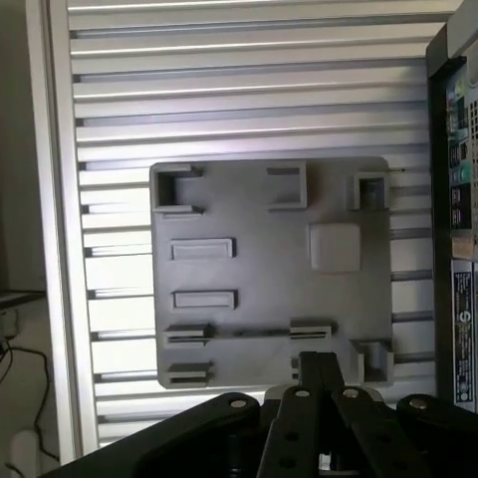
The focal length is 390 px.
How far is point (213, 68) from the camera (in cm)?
36.3
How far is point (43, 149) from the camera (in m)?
0.359
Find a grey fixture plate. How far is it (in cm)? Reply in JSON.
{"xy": [272, 266], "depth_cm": 35.7}
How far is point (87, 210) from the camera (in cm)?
36.5
